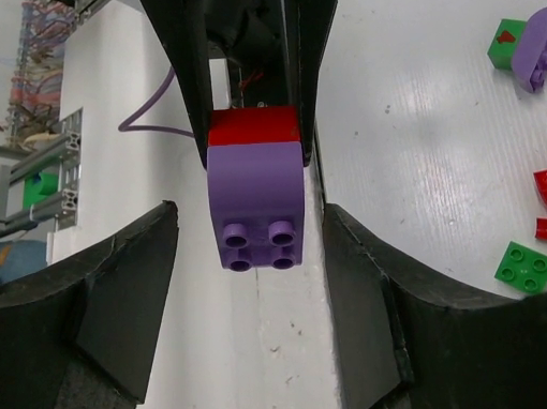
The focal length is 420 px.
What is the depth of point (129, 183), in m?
0.699
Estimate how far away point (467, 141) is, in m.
0.373
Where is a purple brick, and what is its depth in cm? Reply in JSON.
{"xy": [255, 210], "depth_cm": 14.0}
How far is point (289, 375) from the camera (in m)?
0.432
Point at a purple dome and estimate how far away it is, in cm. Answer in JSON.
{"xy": [540, 45], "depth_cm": 32.5}
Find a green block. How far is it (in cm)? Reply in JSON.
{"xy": [502, 45], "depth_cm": 34.2}
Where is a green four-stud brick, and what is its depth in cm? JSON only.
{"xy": [526, 268], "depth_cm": 31.2}
